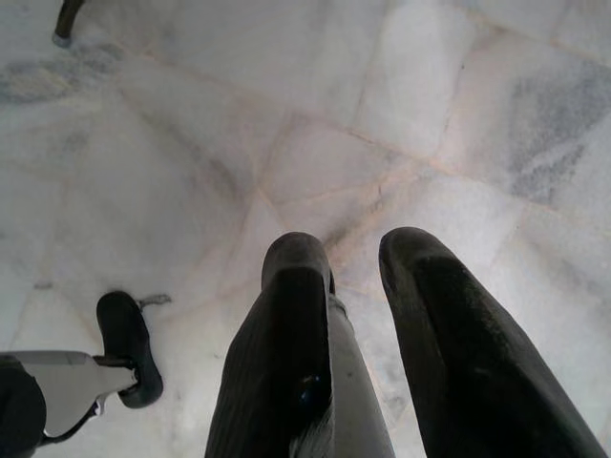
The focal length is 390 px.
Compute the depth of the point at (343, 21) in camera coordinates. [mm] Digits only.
651
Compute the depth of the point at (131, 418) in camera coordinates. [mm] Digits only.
657
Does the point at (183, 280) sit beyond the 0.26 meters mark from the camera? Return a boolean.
true
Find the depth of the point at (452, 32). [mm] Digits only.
644
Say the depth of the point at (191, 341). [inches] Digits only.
25.7
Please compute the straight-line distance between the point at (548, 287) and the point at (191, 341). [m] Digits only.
0.607
